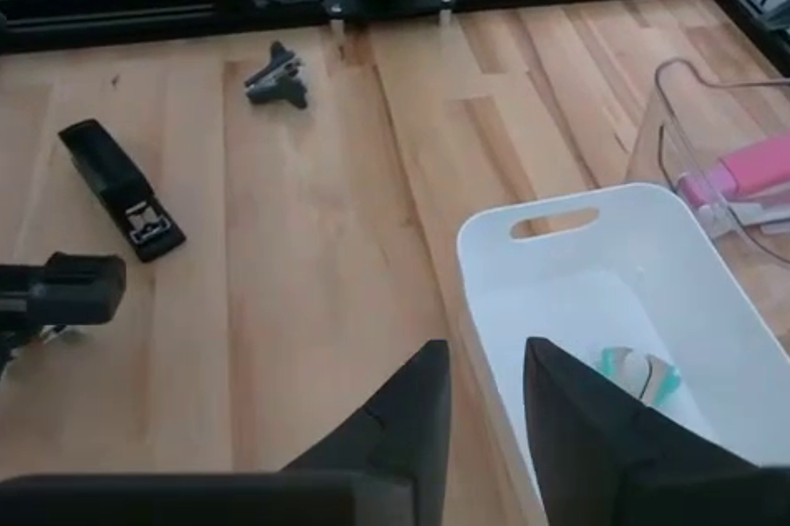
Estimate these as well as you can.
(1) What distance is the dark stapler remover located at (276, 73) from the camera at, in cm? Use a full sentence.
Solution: The range from the camera to the dark stapler remover located at (276, 73) is 44.6 centimetres.
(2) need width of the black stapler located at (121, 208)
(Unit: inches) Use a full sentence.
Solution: The physical width of the black stapler located at (121, 208) comes out to 1.2 inches.
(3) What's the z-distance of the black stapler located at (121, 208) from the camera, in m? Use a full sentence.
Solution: The black stapler located at (121, 208) has a depth from the camera of 0.338 metres.
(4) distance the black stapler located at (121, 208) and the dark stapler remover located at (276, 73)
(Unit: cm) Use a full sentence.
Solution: The distance from the black stapler located at (121, 208) to the dark stapler remover located at (276, 73) is 17.7 centimetres.
